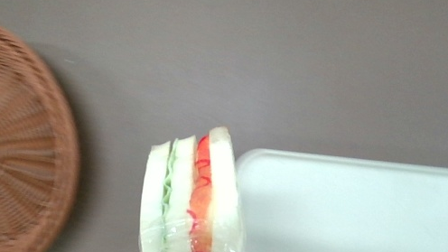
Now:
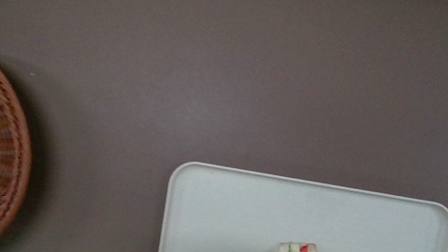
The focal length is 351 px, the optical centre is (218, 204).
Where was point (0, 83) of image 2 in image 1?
[39, 72]
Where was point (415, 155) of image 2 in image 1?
out of view
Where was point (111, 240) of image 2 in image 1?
hidden
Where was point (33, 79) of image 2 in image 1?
[71, 67]
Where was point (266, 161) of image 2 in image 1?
[344, 144]
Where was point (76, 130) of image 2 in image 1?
[122, 122]
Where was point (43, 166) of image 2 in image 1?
[88, 166]
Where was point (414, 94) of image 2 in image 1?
out of view
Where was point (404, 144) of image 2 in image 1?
out of view
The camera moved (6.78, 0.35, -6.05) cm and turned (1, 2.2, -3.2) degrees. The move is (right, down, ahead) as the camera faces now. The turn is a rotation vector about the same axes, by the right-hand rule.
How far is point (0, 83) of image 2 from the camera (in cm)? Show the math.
Same point in image 1: (39, 72)
Lens distortion: small
Without the rotation = (39, 72) rotated by (-1, -2.2, 3.2) degrees = (31, 66)
Shift in x = 31 - 0 = 31 px
Pixels from centre = 31 - 218 = -187 px
Depth = (focal length * move right - pixels from centre * move ahead) / shift = (351 * 6.78 - (-187) * (-6.05)) / 31 = (2379.78 - 1131.35) / 31 = 1248.43 / 31 = 40.3 cm
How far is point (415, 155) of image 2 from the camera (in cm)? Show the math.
Same point in image 1: out of view, so can't triangulate
Depth by eye ~ 45.4 cm
